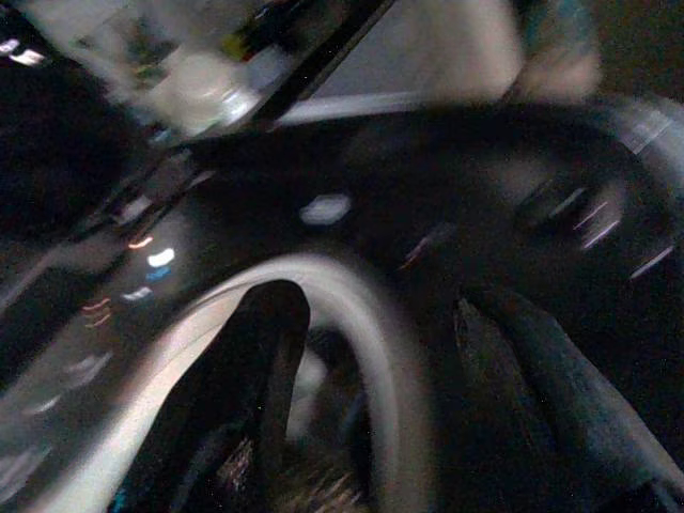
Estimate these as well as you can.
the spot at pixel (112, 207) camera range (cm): 38.3
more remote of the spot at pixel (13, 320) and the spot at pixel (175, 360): spot at pixel (175, 360)
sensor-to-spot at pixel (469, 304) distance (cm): 9.5
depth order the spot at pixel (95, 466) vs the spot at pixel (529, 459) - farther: spot at pixel (95, 466)
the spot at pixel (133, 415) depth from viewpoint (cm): 46.7
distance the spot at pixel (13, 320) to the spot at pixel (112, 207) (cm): 12.0
